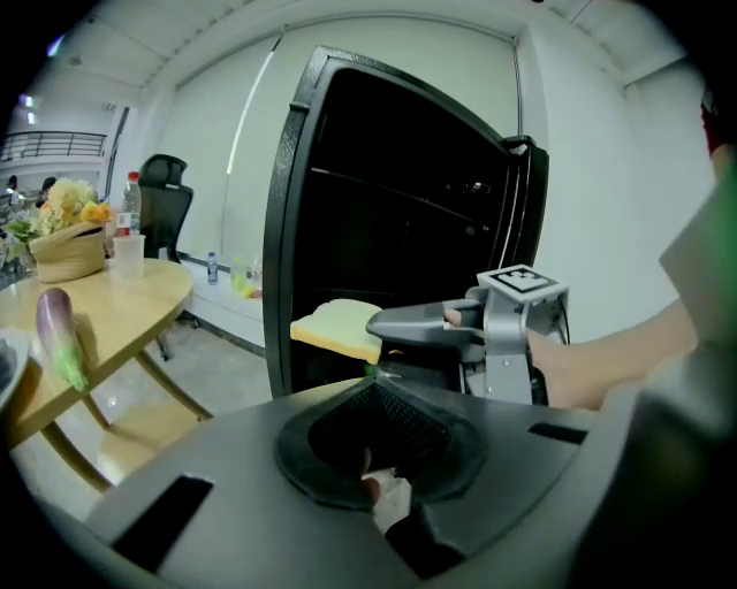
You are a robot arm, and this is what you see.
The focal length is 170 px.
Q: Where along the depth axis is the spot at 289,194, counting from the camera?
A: 15.5 centimeters.
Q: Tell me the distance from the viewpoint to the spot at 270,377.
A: 22.0 centimeters.
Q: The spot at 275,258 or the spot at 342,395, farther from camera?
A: The spot at 275,258.
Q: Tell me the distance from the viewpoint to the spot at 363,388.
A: 9.2 centimeters.
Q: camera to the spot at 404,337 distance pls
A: 15.0 centimeters.
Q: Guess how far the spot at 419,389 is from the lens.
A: 8.9 centimeters.
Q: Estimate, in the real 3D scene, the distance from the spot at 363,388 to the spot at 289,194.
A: 18.5 centimeters.
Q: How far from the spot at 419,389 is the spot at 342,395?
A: 4.3 centimeters.
